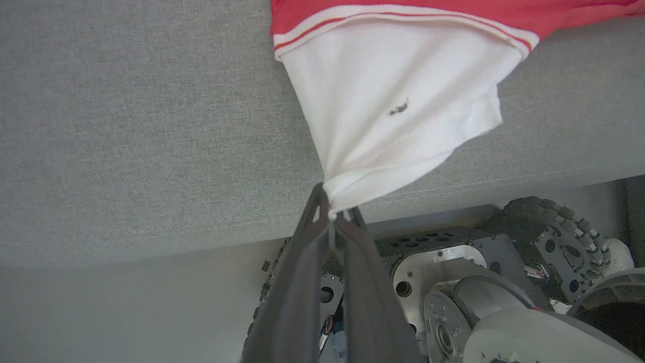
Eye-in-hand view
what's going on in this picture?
a gripper is holding the tip of a piece of clothing that's lying on a grey fabric surface, with some robot parts visible below.
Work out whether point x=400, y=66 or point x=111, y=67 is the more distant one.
point x=111, y=67
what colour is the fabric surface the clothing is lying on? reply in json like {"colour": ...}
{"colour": "grey"}
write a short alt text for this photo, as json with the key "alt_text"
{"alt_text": "gripper pinching the corner of a white and red garment on a grey fabric surface"}
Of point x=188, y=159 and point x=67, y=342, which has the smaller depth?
point x=188, y=159
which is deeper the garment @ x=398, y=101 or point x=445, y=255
point x=445, y=255
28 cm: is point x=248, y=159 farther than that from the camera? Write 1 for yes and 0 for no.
0
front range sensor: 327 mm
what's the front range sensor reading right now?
the front range sensor reads 327 mm.
